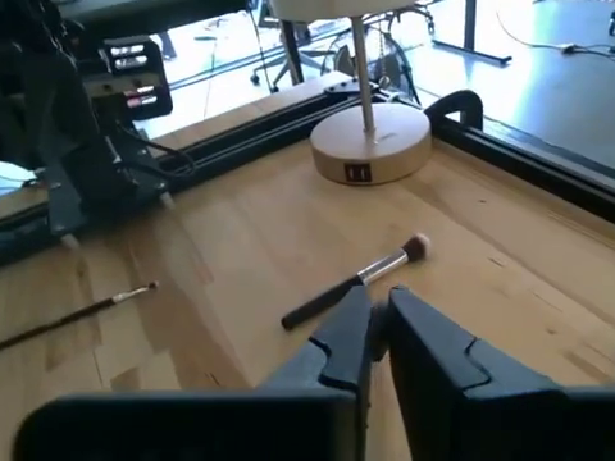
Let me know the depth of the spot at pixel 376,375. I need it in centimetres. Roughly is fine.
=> ~28 cm.
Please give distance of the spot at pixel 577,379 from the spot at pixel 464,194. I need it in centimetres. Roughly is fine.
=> ~21 cm.
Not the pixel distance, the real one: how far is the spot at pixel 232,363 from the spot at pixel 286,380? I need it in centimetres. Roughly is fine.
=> ~26 cm.
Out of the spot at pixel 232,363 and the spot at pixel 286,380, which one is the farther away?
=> The spot at pixel 232,363.
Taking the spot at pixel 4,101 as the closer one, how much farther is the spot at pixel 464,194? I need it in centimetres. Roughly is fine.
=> ~13 cm.
